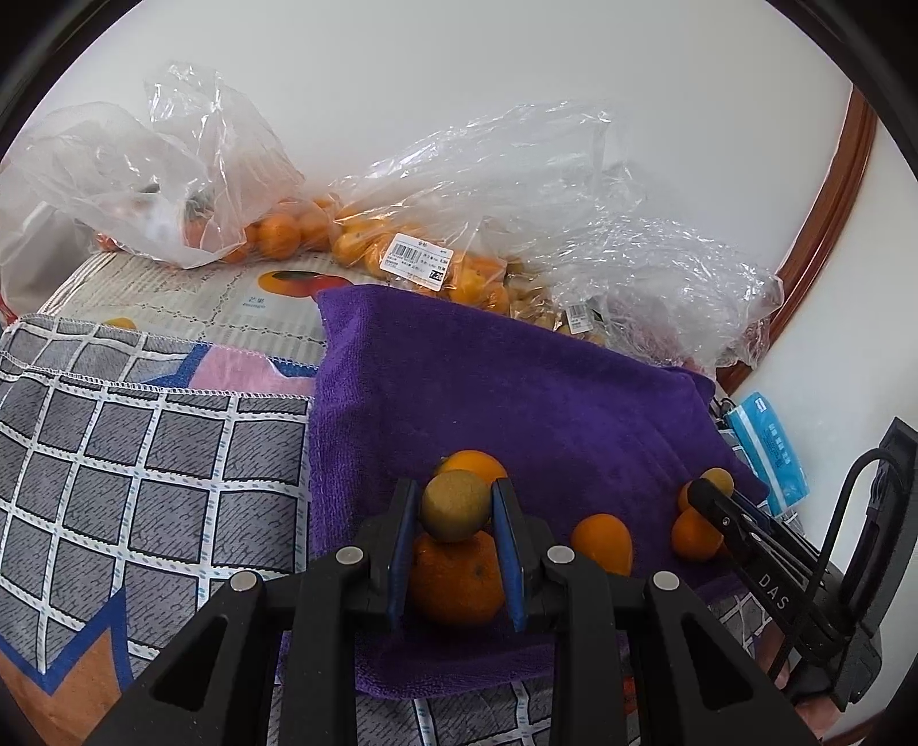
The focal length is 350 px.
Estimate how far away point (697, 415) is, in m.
0.290
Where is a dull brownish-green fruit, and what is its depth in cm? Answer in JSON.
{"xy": [455, 505], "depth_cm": 10.7}
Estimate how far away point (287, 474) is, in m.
0.138
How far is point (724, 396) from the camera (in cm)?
47.6
